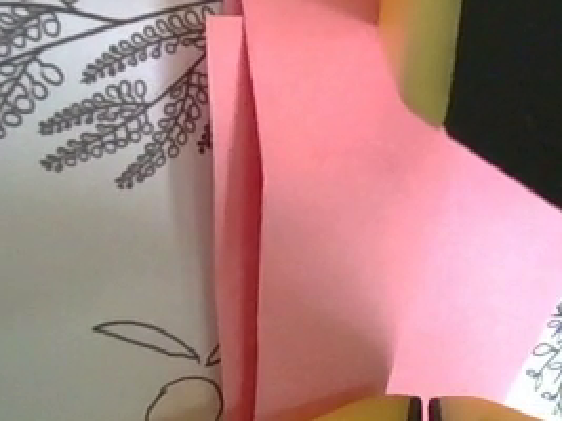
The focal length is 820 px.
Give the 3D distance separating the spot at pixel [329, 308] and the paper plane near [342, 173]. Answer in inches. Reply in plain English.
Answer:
The distance separating the spot at pixel [329, 308] and the paper plane near [342, 173] is roughly 0.6 inches.
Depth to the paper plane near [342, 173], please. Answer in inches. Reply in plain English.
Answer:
Seen from the camera, the paper plane near [342, 173] lies at a depth of 3.8 inches.
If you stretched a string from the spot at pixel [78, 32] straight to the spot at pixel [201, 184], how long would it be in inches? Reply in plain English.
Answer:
The vector from the spot at pixel [78, 32] to the spot at pixel [201, 184] has a length of 0.8 inches.
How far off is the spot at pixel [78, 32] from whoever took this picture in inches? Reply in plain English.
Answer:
From where the picture was taken, the spot at pixel [78, 32] is about 3.2 inches away.
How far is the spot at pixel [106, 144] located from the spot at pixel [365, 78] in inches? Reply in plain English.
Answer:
The direct distance between the spot at pixel [106, 144] and the spot at pixel [365, 78] works out to 1.2 inches.
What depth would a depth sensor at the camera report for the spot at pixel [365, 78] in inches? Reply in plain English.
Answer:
The spot at pixel [365, 78] sits 3.9 inches from the camera.
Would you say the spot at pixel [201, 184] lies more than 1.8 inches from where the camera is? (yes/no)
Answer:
Yes.
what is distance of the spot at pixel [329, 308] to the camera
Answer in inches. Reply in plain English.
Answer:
The spot at pixel [329, 308] lies at roughly 3.9 inches from the camera.
